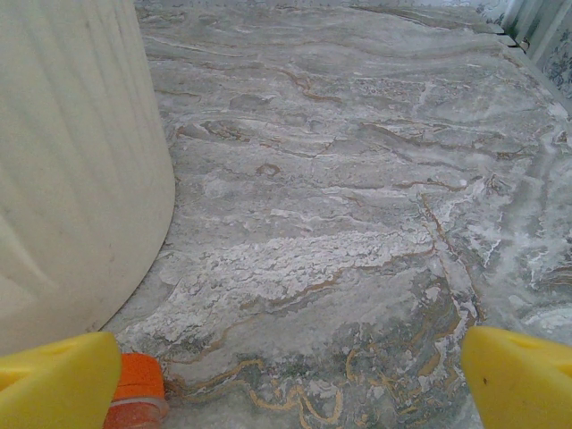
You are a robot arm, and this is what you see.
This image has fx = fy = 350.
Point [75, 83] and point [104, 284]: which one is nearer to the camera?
Point [75, 83]

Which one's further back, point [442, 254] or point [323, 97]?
Point [323, 97]

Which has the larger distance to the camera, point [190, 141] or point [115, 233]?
Point [190, 141]

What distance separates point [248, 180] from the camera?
22.0 cm

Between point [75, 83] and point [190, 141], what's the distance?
14.0 cm

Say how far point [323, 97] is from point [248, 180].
10.6 cm

